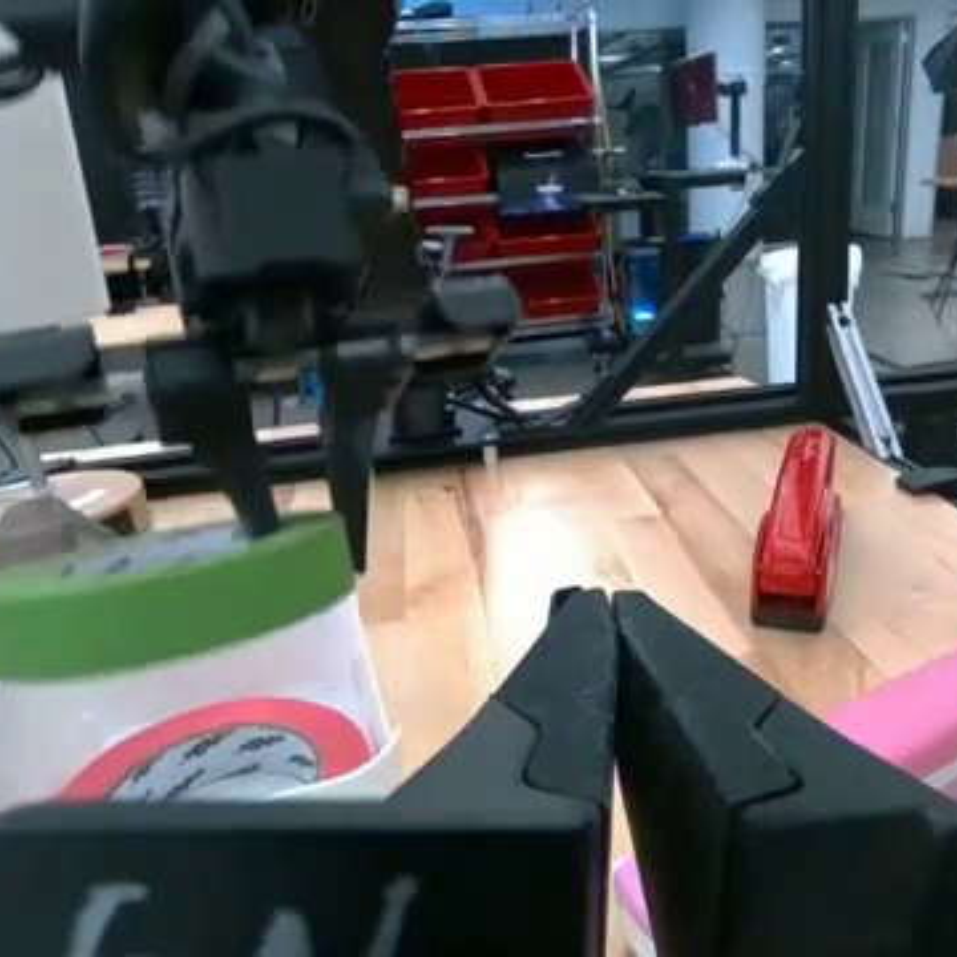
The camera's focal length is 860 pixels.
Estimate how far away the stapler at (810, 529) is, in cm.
47.4
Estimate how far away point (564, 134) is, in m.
3.947
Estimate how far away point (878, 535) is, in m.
0.559
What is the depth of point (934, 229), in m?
4.528
